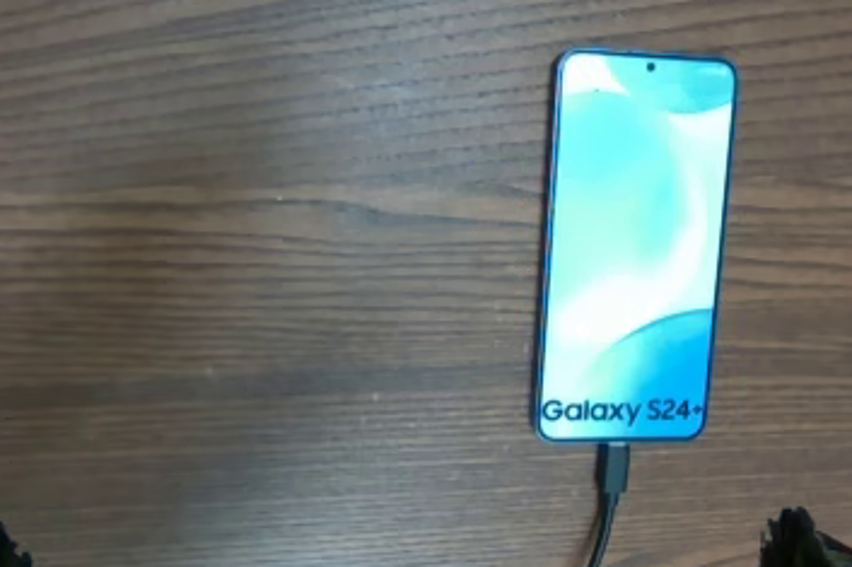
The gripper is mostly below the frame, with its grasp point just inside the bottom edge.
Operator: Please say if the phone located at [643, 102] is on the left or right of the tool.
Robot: right
